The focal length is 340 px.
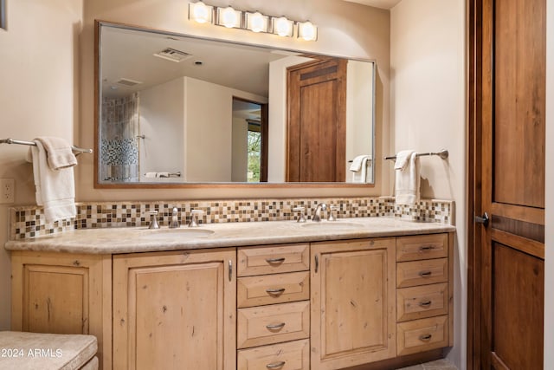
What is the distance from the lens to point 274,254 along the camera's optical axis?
5.60 feet

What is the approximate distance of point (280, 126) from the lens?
2.36 metres

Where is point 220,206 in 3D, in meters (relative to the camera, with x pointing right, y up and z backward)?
(-0.36, -0.14, -2.19)

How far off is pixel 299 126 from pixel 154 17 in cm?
114

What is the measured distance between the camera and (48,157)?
155cm

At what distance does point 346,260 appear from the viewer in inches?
72.7

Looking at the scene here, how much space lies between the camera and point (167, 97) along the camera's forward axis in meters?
2.10

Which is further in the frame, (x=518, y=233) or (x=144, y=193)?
(x=144, y=193)

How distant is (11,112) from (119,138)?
1.78 feet

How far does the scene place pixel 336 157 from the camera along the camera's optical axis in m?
2.50

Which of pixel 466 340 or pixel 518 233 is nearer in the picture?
pixel 518 233

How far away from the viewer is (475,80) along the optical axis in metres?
1.94

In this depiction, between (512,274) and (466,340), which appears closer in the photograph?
(512,274)

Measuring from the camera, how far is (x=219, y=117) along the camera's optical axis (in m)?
2.22

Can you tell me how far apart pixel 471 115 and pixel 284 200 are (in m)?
1.25

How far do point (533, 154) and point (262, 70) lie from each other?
1612 mm

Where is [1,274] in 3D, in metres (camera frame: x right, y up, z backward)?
(-1.22, -0.40, -1.51)

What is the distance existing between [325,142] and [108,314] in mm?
1698

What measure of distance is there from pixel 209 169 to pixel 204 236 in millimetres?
529

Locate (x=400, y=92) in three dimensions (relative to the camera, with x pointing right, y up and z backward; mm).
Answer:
(925, 695, -2555)

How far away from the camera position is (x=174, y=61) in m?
2.13
